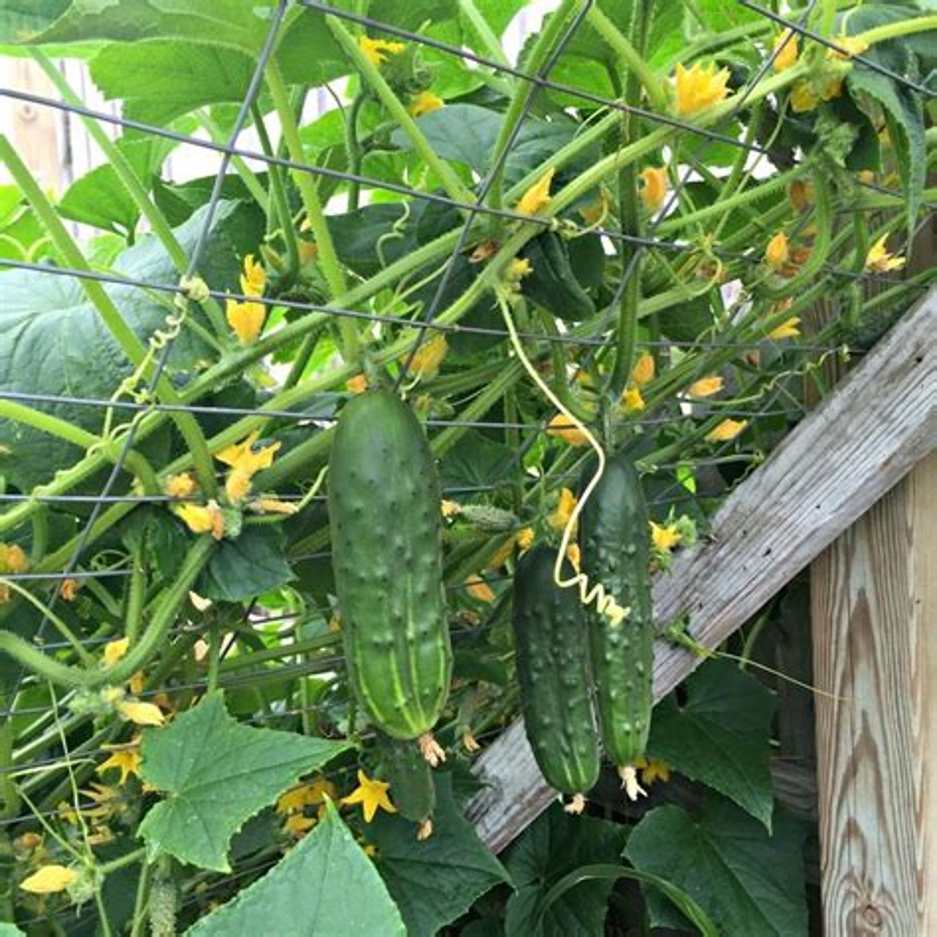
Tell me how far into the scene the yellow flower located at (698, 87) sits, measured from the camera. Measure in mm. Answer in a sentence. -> It's 851 mm away.
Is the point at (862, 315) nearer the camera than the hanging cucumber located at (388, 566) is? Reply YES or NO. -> NO
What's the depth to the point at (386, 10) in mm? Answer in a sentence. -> I'd estimate 902 mm.
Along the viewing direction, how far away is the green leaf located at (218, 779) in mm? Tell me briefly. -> Looks like 862 mm.
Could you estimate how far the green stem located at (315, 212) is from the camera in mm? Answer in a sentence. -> I'd estimate 837 mm.
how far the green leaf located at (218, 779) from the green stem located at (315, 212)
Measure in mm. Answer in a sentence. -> The distance is about 259 mm.
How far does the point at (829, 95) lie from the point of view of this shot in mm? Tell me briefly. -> 879 mm, roughly.
